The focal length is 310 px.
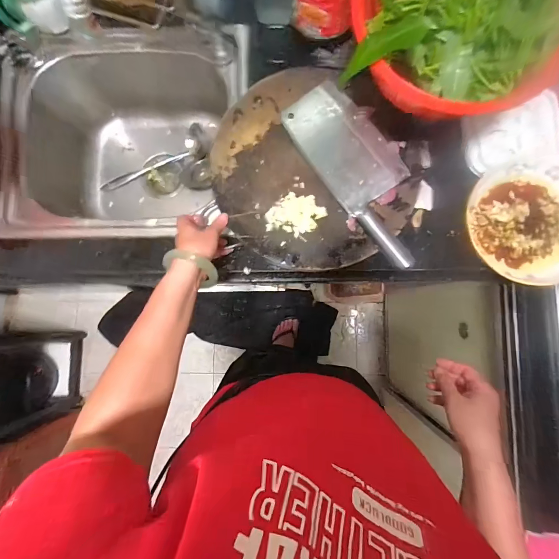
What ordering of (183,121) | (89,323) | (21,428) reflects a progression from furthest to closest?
(89,323)
(21,428)
(183,121)

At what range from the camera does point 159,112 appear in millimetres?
752

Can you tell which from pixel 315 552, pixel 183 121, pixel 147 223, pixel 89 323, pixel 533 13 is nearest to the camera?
pixel 315 552

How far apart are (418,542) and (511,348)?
0.416 m

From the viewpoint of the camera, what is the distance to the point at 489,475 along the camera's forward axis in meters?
0.350

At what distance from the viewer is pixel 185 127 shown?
2.576 feet

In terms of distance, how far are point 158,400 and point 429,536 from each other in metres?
0.280

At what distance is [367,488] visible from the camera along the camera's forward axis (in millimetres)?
231

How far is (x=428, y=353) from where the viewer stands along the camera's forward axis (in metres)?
1.052

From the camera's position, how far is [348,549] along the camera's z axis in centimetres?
18.7

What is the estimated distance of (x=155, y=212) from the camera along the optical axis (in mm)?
760

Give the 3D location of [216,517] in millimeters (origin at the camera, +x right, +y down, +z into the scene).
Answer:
(-35, 133, 171)

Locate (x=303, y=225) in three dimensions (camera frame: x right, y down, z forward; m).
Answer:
(0.037, -0.084, 0.476)

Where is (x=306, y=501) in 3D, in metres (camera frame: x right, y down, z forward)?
(0.017, 0.139, 0.191)

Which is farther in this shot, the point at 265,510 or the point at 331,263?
the point at 331,263

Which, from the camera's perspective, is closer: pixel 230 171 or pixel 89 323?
pixel 230 171

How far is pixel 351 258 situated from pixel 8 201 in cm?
61.4

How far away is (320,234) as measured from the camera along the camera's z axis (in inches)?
19.03

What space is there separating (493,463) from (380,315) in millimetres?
955

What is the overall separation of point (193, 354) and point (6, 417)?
25.18 inches

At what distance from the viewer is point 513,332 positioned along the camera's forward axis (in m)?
0.501

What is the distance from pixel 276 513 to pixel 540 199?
587 mm

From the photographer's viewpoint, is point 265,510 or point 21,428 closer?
point 265,510
